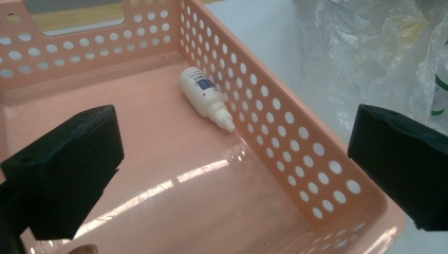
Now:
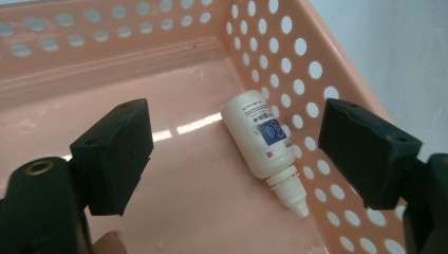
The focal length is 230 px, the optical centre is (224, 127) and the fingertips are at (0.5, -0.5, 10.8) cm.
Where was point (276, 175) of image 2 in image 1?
[210, 107]
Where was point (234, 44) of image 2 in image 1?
[186, 51]
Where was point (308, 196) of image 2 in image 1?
[233, 119]
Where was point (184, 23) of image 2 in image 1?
[154, 43]
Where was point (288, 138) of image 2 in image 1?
[220, 91]
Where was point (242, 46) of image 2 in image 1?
[189, 49]
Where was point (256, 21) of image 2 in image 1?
[191, 30]
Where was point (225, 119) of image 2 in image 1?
[181, 87]
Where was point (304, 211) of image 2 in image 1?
[231, 125]
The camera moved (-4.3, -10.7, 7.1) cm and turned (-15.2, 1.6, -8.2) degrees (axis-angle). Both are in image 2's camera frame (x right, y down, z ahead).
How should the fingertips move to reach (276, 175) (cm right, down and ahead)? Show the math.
Same point in image 1: (210, 107)
Lens distortion: small
With the camera's turn undone = (210, 107) rotated by (15.2, -1.6, 8.2) degrees = (210, 40)
Disparity in y = 40 - 175 = -135 px
Pixels from centre = 40 - 127 = -87 px
Depth = (focal length · move down - pixels from centre · move ahead) / disparity = (230 · (-10.7) - (-87) · 7.1) / (-135) = (-2461 - (-617.7)) / (-135) = -1843.3 / (-135) = 13.7 cm
Right of the camera = (x - centre x) · depth / focal length = (276 - 224) · 13.7 / 230 = 3.1 cm
Down from the camera = (y - centre y) · depth / focal length = (175 - 127) · 13.7 / 230 = 2.9 cm
Offset = (right, down, depth) - fingertips = (3.1, 2.9, 13.7) - (0.5, -0.5, 10.8) = (2.6, 3.4, 2.9) cm
Between the fingers? no
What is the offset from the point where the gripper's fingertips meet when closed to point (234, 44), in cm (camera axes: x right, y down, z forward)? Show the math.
Same point in image 1: (186, 51)
Lens distortion: small
With the camera's turn undone = (186, 51) rotated by (15.2, -1.6, 8.2) degrees = (191, -32)
Disparity in y = -32 - 44 = -76 px
Pixels from centre = -32 - 127 = -159 px
Depth = (focal length · move down - pixels from centre · move ahead) / disparity = (230 · (-10.7) - (-159) · 7.1) / (-76) = (-2461 - (-1128.9)) / (-76) = -1332.1 / (-76) = 17.5 cm
Right of the camera = (x - centre x) · depth / focal length = (234 - 224) · 17.5 / 230 = 0.8 cm
Down from the camera = (y - centre y) · depth / focal length = (44 - 127) · 17.5 / 230 = -6.3 cm
Offset = (right, down, depth) - fingertips = (0.8, -6.3, 17.5) - (0.5, -0.5, 10.8) = (0.3, -5.8, 6.7) cm
Between the fingers? no
